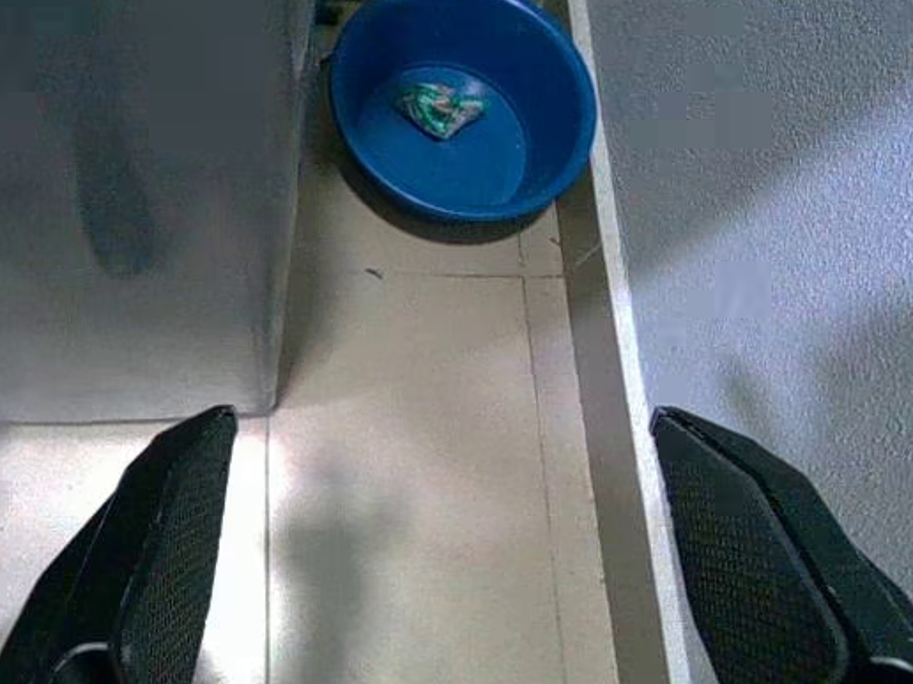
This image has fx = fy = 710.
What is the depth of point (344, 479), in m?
0.699
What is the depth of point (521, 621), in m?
0.682
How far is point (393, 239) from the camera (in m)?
0.813
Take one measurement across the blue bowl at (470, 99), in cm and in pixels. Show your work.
True span ≈ 27.7 cm
Edges: (331, 99), (593, 99)
Span in the image = 593 - 331 = 262 px
